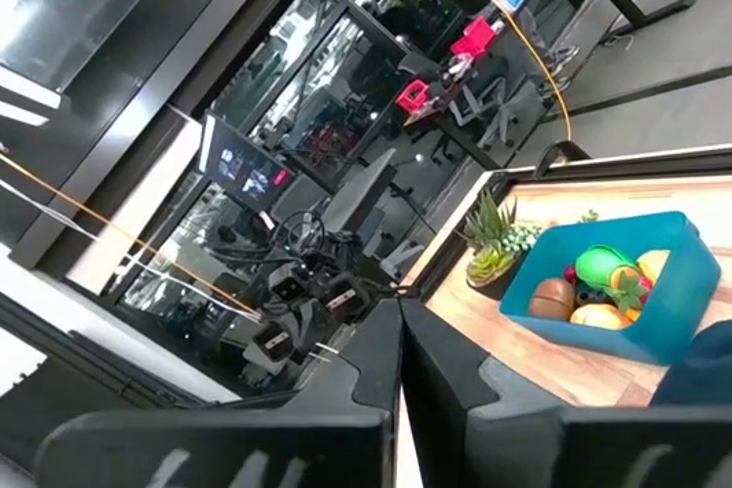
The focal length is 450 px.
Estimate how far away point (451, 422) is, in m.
0.07
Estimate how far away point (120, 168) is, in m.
3.42
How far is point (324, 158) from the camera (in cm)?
388.7
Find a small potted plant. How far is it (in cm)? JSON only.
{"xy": [500, 239], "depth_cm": 60.6}
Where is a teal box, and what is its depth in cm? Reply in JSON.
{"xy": [653, 341], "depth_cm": 36.2}
